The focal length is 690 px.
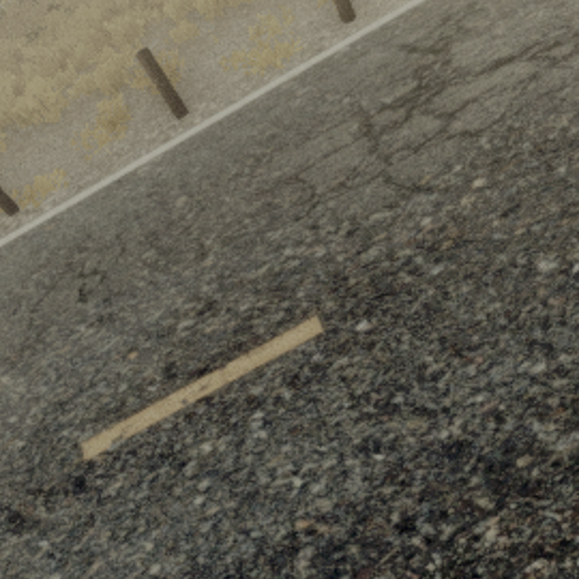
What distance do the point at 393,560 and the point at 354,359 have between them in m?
1.45

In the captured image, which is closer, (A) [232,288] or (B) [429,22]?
(A) [232,288]

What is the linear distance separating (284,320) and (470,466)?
1916 millimetres

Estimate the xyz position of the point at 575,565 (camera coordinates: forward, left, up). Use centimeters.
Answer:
(398, -157, -151)

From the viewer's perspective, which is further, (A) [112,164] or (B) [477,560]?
(A) [112,164]

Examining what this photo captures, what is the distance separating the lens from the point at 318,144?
6918 mm

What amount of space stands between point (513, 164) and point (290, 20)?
449cm

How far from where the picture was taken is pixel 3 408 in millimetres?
6387

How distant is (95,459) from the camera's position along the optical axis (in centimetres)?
560

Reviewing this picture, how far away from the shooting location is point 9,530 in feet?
18.1

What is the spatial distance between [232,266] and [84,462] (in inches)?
82.6

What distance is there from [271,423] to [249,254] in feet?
5.80

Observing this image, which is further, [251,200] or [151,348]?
[251,200]

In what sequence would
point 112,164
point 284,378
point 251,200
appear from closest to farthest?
1. point 284,378
2. point 251,200
3. point 112,164

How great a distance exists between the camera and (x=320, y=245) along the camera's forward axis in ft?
19.8

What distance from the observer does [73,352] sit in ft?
21.2

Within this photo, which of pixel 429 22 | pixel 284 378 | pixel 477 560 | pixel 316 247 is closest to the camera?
pixel 477 560

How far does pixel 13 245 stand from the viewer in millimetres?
8128

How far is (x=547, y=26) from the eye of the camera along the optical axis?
661cm

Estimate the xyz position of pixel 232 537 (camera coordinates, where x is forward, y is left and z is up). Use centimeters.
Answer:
(479, 40, -168)

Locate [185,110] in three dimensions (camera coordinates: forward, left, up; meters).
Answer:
(8.63, 1.35, 2.32)

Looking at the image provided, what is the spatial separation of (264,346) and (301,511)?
4.59 feet

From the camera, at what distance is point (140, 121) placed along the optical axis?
9036mm
